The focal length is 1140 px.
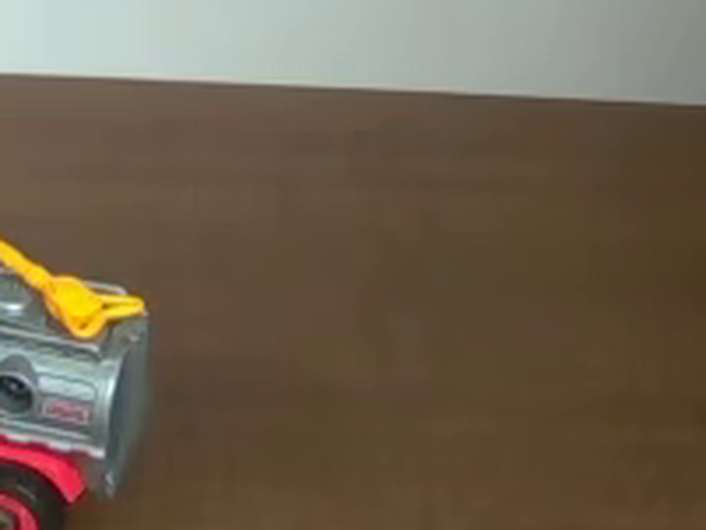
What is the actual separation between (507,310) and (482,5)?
224 mm

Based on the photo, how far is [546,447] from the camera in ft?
1.31

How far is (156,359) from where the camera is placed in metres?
0.41

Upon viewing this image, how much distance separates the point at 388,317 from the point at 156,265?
0.09 metres

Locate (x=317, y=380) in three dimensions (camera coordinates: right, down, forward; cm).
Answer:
(-1.4, 4.1, 41.0)

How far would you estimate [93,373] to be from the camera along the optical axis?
28.9 centimetres

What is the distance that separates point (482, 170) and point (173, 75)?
174mm

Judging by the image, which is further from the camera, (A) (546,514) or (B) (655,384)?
(B) (655,384)

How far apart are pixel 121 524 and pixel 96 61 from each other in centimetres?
34.0

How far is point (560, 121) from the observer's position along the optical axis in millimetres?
640

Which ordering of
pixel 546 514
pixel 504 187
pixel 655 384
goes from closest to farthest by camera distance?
pixel 546 514, pixel 655 384, pixel 504 187

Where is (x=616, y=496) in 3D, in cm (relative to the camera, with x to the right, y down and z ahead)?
(8.1, 7.4, 38.4)

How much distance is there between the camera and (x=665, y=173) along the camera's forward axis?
60.0cm

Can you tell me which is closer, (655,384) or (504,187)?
(655,384)

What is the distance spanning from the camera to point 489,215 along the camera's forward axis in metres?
0.54

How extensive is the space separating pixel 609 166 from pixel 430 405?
0.769 feet

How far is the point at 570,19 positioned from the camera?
642mm

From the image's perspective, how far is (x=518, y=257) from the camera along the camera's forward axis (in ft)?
1.66

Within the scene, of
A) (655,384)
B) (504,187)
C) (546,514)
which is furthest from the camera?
(504,187)

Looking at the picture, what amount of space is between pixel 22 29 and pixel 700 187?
0.35 m

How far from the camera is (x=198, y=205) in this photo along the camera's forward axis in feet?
1.66

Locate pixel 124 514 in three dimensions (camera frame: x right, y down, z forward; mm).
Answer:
(-69, 76, 337)

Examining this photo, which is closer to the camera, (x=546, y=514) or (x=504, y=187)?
(x=546, y=514)
